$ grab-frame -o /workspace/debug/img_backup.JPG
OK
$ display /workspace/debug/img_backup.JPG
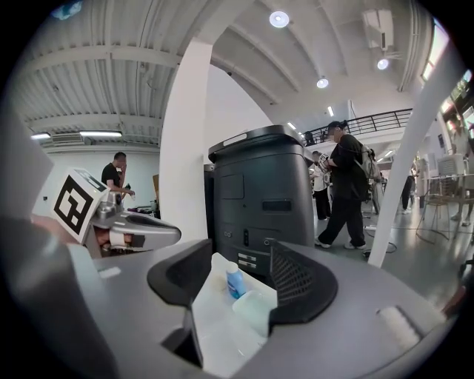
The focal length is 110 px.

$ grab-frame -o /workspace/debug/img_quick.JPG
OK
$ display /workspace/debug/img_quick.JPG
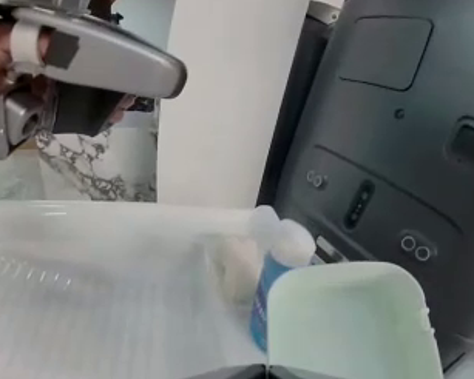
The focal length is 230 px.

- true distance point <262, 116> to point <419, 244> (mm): 386
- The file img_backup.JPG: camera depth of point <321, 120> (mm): 4270
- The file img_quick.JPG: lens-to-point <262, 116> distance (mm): 503
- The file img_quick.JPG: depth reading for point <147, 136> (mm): 691
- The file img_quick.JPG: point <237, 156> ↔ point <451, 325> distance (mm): 508
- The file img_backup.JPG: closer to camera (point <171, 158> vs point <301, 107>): point <171, 158>
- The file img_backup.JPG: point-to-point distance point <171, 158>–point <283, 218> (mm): 599
